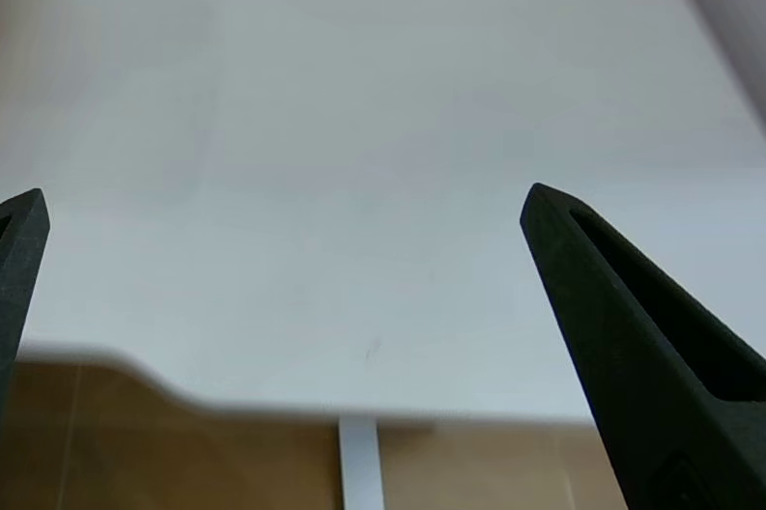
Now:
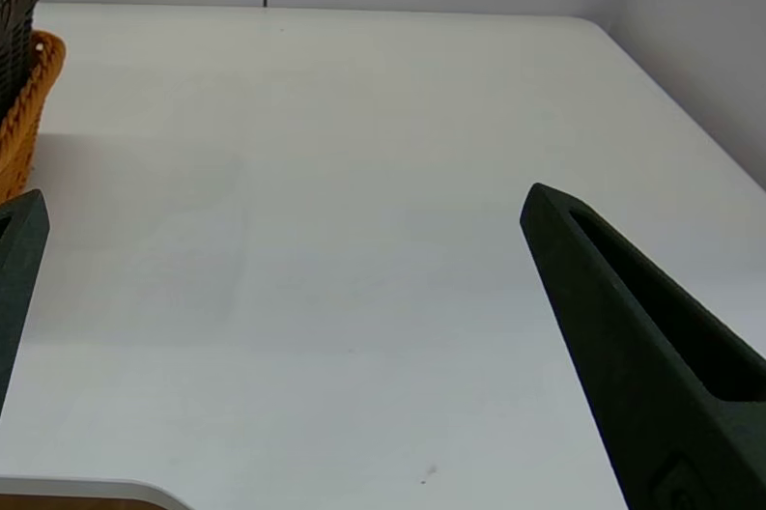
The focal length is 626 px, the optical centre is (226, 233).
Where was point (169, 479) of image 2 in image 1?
[131, 343]
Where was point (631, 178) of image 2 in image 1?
[599, 56]
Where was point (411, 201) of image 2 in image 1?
[381, 69]
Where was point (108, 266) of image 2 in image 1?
[69, 126]
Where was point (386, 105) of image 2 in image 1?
out of view
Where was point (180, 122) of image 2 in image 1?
out of view
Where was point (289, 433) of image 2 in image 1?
[244, 303]
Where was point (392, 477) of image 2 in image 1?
[335, 346]
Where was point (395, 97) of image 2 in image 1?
out of view
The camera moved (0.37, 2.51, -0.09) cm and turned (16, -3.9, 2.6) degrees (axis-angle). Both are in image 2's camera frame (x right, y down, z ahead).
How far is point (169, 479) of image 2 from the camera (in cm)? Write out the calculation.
In image 1: (131, 343)
Lens distortion: small
Without the rotation = (131, 343) rotated by (-16, 3.9, -2.6) degrees = (177, 540)
Disparity in y = 540 − 479 = 61 px
Pixels from centre = 540 − 233 = 307 px
Depth = (focal length × move down − pixels from centre × move ahead) / disparity = (626 × 2.51 − 307 × (-0.09)) / 61 = (1571.26 − (-27.63)) / 61 = 1598.89 / 61 = 26.2 cm
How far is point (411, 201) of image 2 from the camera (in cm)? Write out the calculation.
In image 1: (381, 69)
Lens distortion: small
Without the rotation = (381, 69) rotated by (-16, 3.9, -2.6) degrees = (417, 238)
Disparity in y = 238 − 201 = 37 px
Pixels from centre = 238 − 233 = 5 px
Depth = (focal length × move down − pixels from centre × move ahead) / disparity = (626 × 2.51 − 5 × (-0.09)) / 37 = (1571.26 − (-0.45)) / 37 = 1571.71 / 37 = 42.5 cm
